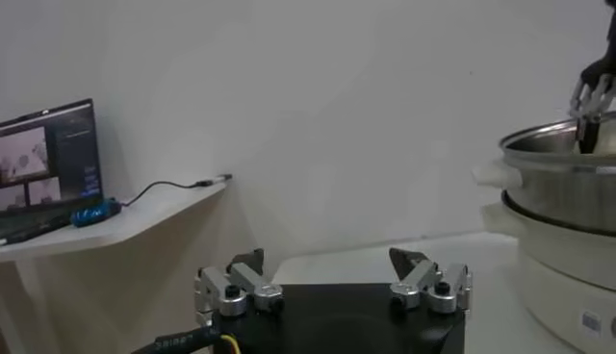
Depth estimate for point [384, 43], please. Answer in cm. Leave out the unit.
62.8
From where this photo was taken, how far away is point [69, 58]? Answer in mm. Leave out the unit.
781
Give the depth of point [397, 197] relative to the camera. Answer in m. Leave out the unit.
0.682
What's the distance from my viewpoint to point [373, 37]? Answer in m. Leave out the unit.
0.629
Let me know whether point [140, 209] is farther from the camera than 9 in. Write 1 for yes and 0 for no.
1
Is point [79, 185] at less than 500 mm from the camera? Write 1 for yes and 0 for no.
0
